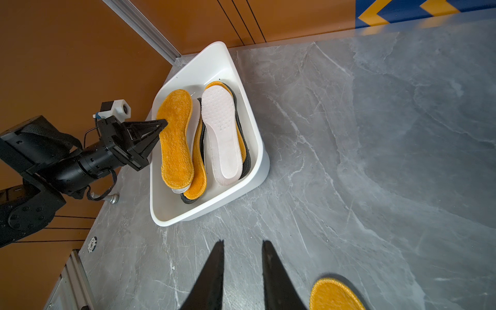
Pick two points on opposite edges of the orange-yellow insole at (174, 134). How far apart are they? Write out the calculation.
True size ≈ 21.8 cm
Edge pixels: (174, 91), (176, 189)
Size in pixels = sqrt((176 - 174)^2 + (189 - 91)^2) = 98 px
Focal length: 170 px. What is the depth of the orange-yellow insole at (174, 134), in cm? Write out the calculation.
Depth = focal length * true size / size in pixels = 170 * 21.8 / 98 = 37.8 cm
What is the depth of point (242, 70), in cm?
44.4
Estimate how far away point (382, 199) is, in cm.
22.3
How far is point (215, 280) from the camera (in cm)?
6.9
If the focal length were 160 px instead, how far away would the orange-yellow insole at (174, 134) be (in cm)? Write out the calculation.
Depth = focal length * true size / size in pixels = 160 * 21.8 / 98 = 35.6 cm
